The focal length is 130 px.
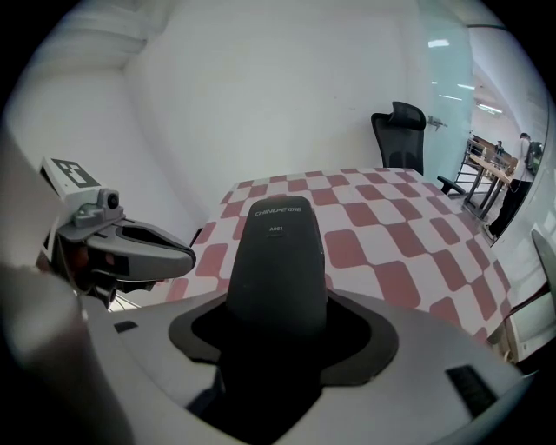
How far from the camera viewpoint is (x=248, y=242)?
9.4 centimetres

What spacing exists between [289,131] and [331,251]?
3.009 feet

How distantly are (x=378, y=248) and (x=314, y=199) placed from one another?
0.202 meters

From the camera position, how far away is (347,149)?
87.6cm

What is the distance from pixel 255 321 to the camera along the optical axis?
6.1cm

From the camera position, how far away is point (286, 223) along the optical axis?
9.5 cm

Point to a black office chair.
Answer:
[399, 130]

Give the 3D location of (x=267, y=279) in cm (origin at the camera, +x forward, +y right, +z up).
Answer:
(7.2, -0.7, -3.3)

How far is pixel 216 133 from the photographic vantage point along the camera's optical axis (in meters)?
0.810

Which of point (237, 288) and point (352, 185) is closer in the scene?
point (237, 288)

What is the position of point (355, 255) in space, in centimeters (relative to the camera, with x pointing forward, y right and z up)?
(20.8, 13.4, -5.8)

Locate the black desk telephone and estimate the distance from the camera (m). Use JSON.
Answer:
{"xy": [278, 255], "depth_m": 0.080}

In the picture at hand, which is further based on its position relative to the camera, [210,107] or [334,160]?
[334,160]

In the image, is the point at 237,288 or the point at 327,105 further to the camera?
the point at 327,105

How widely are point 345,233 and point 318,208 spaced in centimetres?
10.0

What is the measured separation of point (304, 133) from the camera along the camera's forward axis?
2.710 ft

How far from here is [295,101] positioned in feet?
2.233

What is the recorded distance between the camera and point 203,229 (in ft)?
1.150

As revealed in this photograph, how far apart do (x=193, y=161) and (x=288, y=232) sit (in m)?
1.241
